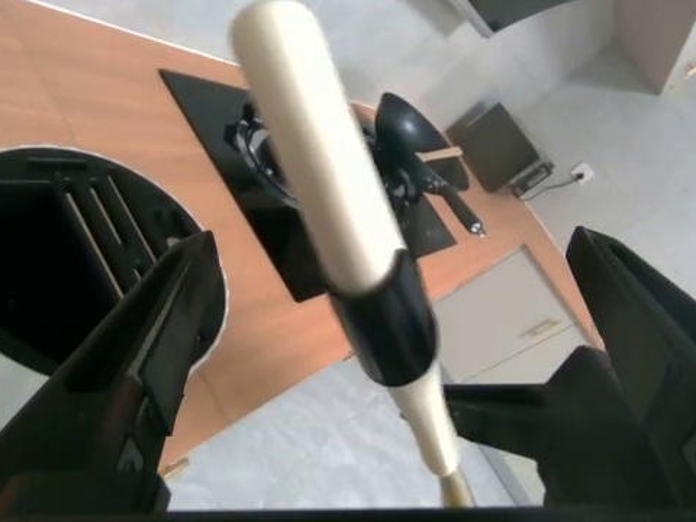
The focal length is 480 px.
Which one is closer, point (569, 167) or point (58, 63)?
point (58, 63)

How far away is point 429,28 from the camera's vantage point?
1.134 metres

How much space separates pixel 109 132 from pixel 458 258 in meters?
0.800

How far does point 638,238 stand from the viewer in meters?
1.814

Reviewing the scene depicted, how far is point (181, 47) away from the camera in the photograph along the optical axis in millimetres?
818

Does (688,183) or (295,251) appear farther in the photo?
(688,183)

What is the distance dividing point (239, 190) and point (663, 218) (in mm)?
1744

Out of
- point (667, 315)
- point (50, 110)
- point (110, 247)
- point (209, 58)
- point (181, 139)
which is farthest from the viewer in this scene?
point (209, 58)

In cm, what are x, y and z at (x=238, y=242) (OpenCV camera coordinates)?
(-14.9, -2.5, 65.2)

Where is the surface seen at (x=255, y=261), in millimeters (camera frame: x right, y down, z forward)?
(-126, 1, 658)

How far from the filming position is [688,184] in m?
1.732

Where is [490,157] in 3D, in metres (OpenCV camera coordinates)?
(0.511, -0.368, 1.664)

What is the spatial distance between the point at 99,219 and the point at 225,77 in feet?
2.292

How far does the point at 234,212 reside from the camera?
2.234 feet

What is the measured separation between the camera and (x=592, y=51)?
1815 millimetres

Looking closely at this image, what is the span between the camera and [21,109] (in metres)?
0.501

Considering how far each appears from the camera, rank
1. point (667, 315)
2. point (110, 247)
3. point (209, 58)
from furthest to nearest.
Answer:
1. point (209, 58)
2. point (110, 247)
3. point (667, 315)

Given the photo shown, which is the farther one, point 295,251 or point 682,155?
point 682,155

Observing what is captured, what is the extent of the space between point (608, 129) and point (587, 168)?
168 mm

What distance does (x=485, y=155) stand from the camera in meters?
1.673

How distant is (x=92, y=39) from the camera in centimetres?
65.3

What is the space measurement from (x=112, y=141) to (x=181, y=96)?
0.186 m

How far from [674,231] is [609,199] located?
26.3cm
